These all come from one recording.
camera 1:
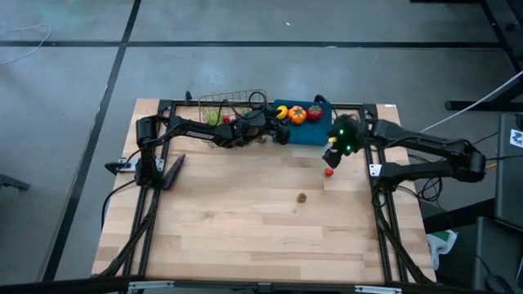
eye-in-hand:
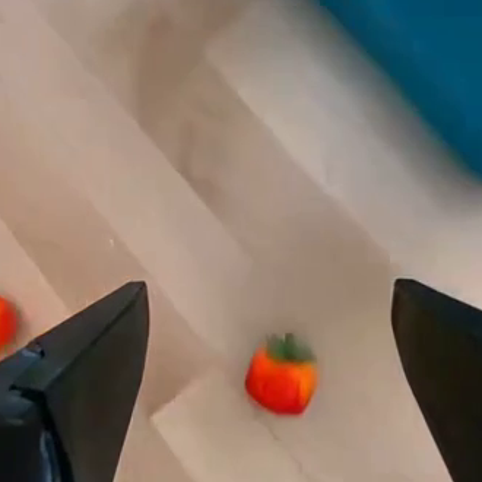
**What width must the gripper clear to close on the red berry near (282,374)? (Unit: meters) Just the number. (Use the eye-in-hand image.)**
0.030

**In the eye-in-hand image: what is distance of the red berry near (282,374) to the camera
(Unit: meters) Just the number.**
0.196

